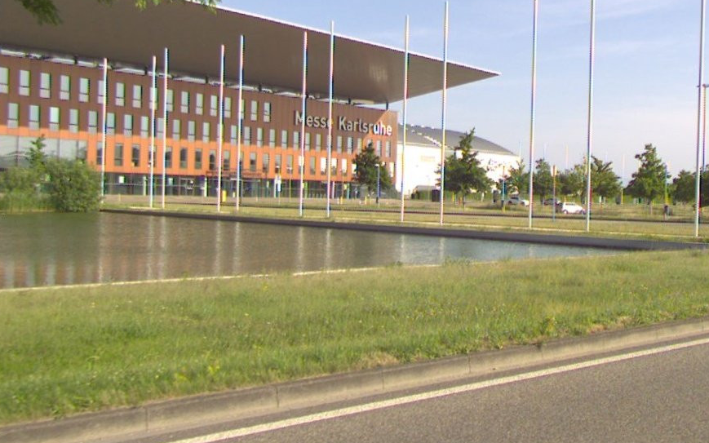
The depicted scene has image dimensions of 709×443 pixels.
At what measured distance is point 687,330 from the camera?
9400 millimetres

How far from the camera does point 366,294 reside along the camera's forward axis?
46.0 ft

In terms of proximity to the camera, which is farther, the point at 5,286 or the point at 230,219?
the point at 230,219

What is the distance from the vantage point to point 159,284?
48.3ft

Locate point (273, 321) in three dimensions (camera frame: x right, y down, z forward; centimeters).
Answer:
(-113, 137, 1170)

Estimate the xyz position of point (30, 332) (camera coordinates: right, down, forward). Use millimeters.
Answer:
(-3962, 1309, 10348)

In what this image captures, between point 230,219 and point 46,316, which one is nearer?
point 46,316

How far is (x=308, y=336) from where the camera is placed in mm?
11012

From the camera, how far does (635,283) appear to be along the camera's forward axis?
16278 mm

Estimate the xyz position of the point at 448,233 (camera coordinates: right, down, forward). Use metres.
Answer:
(4.91, 0.59, 41.60)

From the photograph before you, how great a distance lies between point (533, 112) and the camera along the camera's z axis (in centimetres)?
4213

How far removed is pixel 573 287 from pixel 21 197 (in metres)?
54.2

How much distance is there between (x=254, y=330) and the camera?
10.9m

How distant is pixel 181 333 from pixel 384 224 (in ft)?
112

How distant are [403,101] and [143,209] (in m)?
23.6

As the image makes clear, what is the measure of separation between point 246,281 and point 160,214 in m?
45.9

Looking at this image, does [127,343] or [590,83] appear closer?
[127,343]

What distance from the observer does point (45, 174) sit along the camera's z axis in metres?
63.9

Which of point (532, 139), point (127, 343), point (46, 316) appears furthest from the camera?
point (532, 139)

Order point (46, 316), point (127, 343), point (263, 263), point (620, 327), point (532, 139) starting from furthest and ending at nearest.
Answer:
1. point (532, 139)
2. point (263, 263)
3. point (46, 316)
4. point (127, 343)
5. point (620, 327)

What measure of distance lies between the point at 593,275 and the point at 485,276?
2525mm

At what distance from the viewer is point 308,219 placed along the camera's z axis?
48660 mm

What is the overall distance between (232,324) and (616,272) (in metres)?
10.4
